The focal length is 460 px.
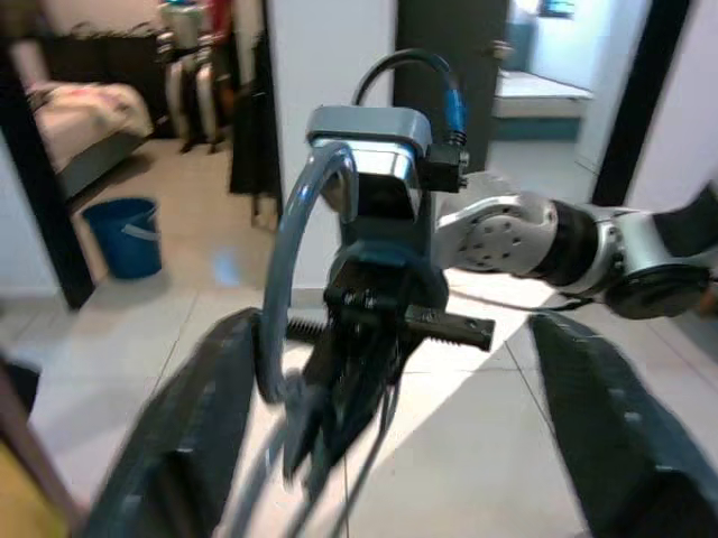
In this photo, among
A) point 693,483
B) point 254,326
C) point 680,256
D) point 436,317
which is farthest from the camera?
point 680,256

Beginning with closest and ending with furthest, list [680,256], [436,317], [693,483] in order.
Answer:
[693,483] → [436,317] → [680,256]

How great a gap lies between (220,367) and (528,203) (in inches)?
10.29

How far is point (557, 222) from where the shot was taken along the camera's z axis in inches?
11.98

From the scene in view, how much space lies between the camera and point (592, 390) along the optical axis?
0.080 meters

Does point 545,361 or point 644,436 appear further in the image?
point 545,361

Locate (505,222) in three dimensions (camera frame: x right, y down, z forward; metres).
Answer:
(0.092, -0.029, 0.289)

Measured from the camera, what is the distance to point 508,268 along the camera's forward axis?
319 mm

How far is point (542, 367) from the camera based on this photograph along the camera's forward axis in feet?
0.339

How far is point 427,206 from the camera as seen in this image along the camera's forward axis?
0.219 m

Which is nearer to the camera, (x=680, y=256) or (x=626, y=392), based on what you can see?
(x=626, y=392)

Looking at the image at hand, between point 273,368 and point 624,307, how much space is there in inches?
11.93

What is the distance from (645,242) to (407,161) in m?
0.218

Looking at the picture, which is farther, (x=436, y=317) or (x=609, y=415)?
(x=436, y=317)

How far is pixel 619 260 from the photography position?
0.313 meters

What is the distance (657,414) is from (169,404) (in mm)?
78

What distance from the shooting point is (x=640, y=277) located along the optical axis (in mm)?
304

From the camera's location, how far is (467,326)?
0.191 m

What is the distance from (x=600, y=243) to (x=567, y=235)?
27mm

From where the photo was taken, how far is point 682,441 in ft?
0.221

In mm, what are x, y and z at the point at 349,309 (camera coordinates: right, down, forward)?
(-5, 19, 197)

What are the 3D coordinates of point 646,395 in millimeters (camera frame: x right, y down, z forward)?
(48, 21, 75)
